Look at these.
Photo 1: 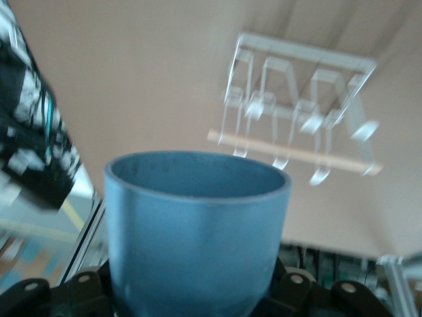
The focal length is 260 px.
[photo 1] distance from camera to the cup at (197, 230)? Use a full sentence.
Relative to the camera, the cup at (197, 230) sits at a depth of 97 millimetres.

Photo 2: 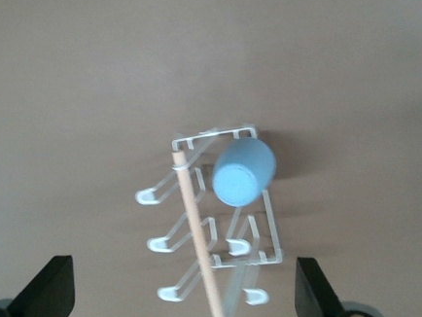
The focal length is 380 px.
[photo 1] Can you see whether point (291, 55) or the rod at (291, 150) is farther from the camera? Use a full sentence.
Comparing point (291, 55) with the rod at (291, 150), the object at greater depth is point (291, 55).

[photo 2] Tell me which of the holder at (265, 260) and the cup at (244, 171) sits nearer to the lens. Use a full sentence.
In the depth comparison of the holder at (265, 260) and the cup at (244, 171), the closer one is the cup.

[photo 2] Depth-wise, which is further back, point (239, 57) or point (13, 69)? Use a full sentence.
Ranking point (239, 57) and point (13, 69) by depth, the farther comes out as point (13, 69).

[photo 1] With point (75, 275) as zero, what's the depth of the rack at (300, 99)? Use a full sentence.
From the camera, the rack at (300, 99) is more distant than point (75, 275) by 387 millimetres.

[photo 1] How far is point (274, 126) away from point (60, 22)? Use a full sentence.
The real-world distance between point (274, 126) and point (60, 22) is approximately 455 millimetres.

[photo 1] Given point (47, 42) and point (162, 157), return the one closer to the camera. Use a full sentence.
Of point (47, 42) and point (162, 157), the camera is closer to point (162, 157).

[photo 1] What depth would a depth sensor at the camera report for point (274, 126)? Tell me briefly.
The camera is separated from point (274, 126) by 562 millimetres.

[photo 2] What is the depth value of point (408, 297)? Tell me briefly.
The camera depth at point (408, 297) is 600 millimetres.

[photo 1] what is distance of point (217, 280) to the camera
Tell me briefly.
Measured from the camera, point (217, 280) is 106 millimetres away.

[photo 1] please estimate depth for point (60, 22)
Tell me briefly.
The camera depth at point (60, 22) is 451 millimetres.

